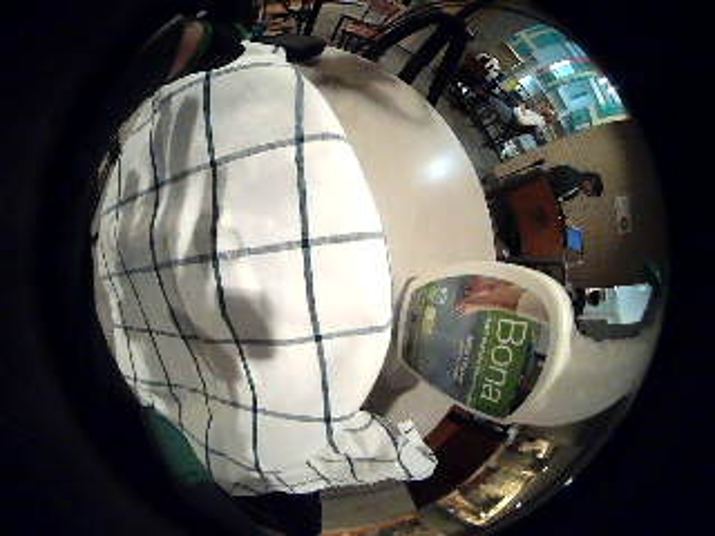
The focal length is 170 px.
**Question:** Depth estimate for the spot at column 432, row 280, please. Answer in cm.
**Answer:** about 14 centimetres

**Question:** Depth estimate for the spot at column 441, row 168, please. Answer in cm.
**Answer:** about 22 centimetres

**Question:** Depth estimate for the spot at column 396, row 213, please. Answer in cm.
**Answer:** about 19 centimetres

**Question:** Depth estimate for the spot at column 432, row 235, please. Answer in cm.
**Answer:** about 20 centimetres

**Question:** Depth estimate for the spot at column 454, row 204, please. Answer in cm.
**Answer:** about 22 centimetres

